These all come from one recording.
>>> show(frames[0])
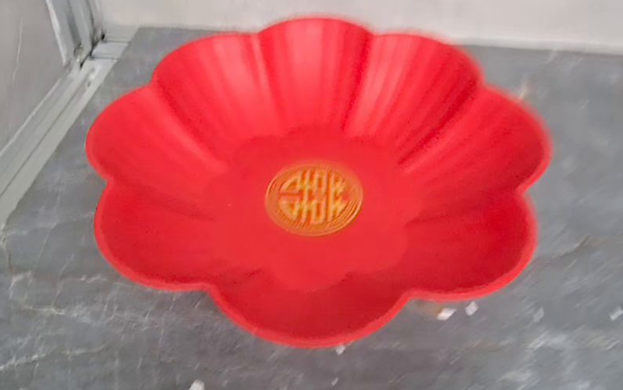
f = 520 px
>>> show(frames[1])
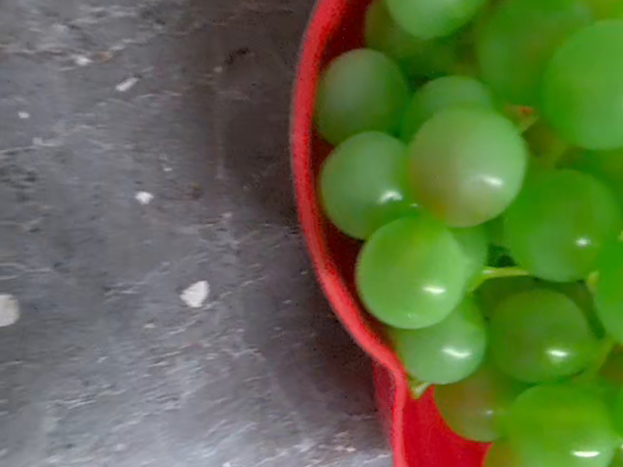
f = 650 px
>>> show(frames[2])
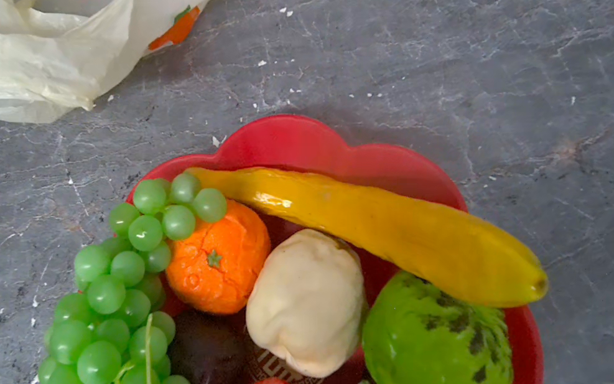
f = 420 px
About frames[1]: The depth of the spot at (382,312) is 12.3 cm.
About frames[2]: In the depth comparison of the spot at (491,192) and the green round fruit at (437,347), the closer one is the green round fruit at (437,347).
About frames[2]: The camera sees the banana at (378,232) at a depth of 22.2 cm.
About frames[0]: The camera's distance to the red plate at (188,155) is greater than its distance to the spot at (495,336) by 6.9 cm.
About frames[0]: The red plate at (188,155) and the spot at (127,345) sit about 12.3 cm from each other.
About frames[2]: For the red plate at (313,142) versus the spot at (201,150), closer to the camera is the red plate at (313,142).
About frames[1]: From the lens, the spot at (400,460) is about 14.4 cm away.
